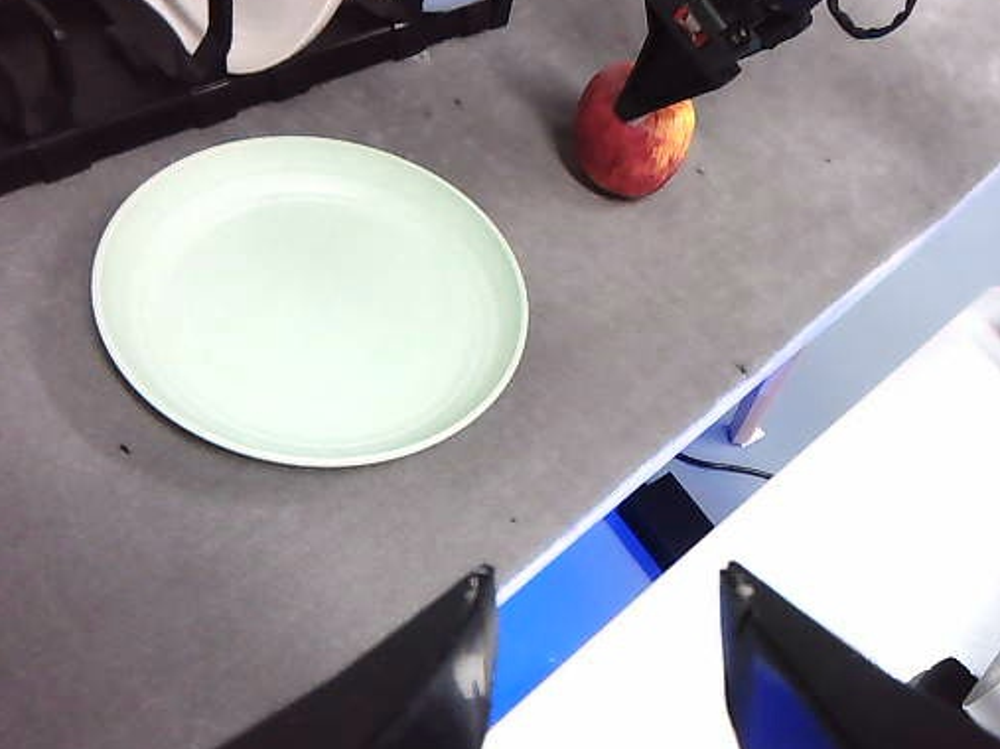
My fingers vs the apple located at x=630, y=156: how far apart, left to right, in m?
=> right 0.013 metres
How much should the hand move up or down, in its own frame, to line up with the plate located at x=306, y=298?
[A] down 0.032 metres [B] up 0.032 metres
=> A
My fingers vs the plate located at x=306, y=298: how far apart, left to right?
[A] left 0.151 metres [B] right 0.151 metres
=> A
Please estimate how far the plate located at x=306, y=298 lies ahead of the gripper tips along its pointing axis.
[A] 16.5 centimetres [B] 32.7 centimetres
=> B
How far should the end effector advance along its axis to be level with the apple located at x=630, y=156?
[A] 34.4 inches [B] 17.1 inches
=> B
